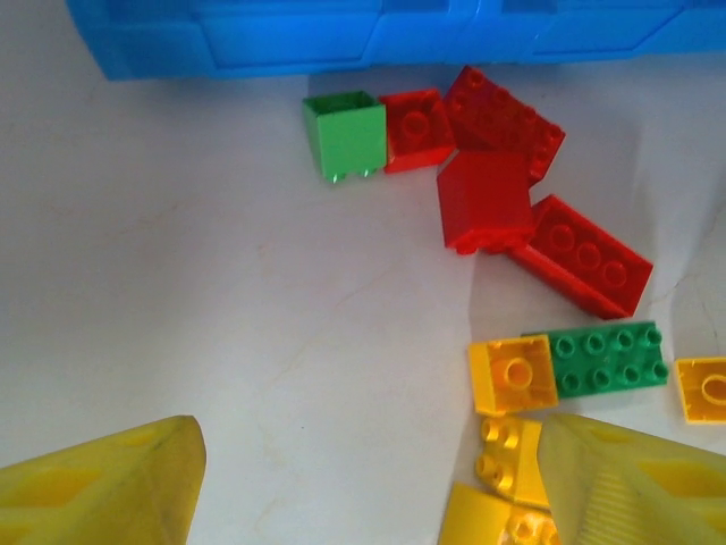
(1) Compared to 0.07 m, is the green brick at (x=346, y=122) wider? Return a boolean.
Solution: False
